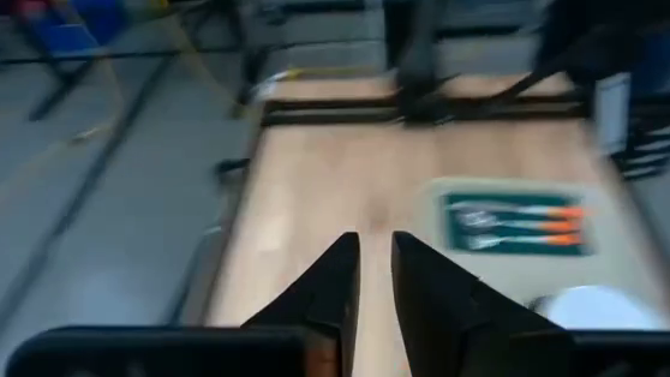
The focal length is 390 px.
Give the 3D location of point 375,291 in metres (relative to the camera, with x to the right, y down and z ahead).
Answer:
(0.065, 0.165, 0.627)

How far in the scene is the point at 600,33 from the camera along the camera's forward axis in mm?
708

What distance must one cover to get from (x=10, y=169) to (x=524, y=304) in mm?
3075

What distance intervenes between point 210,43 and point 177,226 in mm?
1821

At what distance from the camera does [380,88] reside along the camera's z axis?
3.168 feet

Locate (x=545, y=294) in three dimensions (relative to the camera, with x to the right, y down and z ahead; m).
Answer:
(0.319, 0.161, 0.582)

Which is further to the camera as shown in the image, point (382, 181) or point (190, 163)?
point (190, 163)

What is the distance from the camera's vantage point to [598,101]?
77.3 centimetres

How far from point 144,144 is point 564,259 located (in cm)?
250.0

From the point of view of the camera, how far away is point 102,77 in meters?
3.18

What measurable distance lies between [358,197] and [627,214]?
46.5 centimetres

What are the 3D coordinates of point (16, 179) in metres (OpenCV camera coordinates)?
(-1.996, -0.057, 2.430)

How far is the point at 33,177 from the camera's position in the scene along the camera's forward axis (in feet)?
7.96

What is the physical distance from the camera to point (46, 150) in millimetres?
2594

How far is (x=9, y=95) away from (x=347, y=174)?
11.967 feet

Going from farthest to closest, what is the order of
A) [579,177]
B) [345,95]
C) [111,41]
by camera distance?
1. [111,41]
2. [345,95]
3. [579,177]

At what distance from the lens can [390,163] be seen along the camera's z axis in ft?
2.64

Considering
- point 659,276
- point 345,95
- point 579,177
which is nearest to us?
point 659,276

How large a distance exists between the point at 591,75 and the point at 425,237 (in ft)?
1.60

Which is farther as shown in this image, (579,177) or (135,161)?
(135,161)

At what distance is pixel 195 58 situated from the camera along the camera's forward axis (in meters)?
3.21

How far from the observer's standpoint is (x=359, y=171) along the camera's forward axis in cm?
80.3

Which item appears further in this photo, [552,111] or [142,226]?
[142,226]
